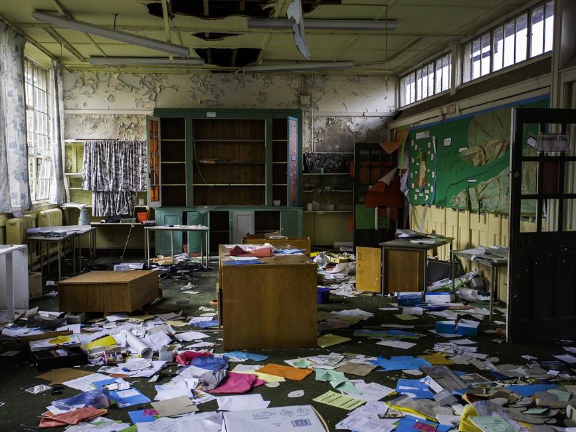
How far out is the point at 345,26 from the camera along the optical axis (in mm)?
7228

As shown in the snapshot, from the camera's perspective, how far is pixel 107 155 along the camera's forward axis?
394 inches

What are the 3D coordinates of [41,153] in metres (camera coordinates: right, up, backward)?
(-4.38, 1.12, -9.30)

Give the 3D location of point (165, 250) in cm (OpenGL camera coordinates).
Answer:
(-227, -65, -973)

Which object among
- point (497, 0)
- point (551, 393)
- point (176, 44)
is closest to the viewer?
point (551, 393)

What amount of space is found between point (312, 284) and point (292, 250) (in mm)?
873

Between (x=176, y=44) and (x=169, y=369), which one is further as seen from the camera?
(x=176, y=44)

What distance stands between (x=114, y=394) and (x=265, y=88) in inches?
315

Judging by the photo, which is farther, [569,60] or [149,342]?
[569,60]

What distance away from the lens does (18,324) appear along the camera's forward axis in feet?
17.7

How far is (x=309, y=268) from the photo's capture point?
4.56m

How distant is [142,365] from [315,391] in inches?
56.2

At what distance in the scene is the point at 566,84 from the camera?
5595 millimetres

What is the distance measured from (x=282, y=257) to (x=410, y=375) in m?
1.59

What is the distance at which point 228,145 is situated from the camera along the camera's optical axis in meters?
10.4

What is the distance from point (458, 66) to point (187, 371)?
637 cm

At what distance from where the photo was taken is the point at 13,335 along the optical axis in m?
4.98

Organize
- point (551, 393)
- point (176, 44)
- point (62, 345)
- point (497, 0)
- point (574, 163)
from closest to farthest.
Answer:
point (551, 393) < point (62, 345) < point (574, 163) < point (497, 0) < point (176, 44)

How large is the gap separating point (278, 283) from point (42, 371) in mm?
1975

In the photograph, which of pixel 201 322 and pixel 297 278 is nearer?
pixel 297 278

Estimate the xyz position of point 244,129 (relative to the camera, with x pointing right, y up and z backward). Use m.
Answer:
(-0.87, 1.72, -10.44)

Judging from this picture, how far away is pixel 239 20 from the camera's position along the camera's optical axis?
7.30 metres

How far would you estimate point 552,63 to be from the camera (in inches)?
226
